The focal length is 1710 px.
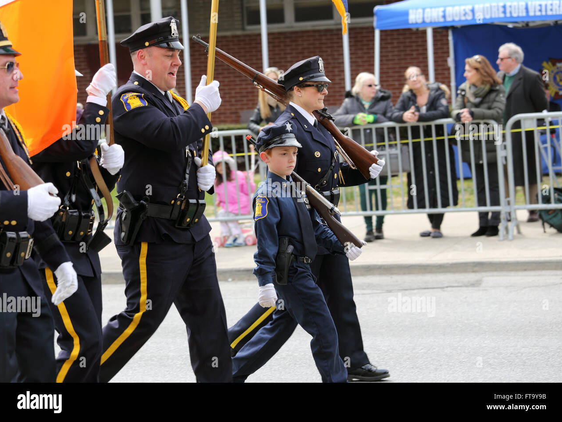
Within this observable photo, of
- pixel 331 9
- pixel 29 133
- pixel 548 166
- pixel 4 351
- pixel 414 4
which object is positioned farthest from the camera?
pixel 331 9

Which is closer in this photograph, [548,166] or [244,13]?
[548,166]

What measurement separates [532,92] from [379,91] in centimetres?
209

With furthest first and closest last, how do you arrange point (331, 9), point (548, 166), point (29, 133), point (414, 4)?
point (331, 9)
point (414, 4)
point (548, 166)
point (29, 133)

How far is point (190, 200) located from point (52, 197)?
2.08m

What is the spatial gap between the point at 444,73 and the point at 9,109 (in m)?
28.0

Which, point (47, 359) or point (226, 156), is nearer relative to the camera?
point (47, 359)

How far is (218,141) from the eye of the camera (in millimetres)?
31282

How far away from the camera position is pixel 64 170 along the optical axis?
834 centimetres

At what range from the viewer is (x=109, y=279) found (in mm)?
18329

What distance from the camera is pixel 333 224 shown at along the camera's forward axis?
31.8 feet

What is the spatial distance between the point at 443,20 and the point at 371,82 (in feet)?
14.2

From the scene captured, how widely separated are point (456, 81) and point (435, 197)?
8755 millimetres

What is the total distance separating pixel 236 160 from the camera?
21.9 meters

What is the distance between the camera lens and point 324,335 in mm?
9211

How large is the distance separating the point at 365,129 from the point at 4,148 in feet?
44.5

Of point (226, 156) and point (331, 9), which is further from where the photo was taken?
point (331, 9)

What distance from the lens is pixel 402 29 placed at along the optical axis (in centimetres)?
3675

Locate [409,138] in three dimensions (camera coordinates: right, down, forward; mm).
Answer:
(1518, -855, 20109)

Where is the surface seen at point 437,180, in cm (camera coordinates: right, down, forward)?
(184, -36, 1995)

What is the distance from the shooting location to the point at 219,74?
1503 inches

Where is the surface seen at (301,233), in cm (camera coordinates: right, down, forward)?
(11, 12, 945)

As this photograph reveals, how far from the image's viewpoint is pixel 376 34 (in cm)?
2673
